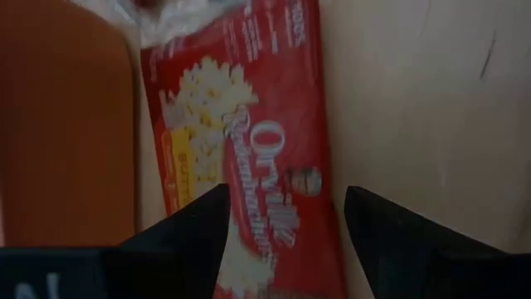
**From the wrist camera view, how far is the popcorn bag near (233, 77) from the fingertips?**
around 0.065 m

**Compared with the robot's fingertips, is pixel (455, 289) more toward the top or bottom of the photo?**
bottom

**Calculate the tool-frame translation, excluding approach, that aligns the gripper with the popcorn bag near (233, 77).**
left by 0.027 m, up by 0.045 m

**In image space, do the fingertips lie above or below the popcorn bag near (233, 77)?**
below

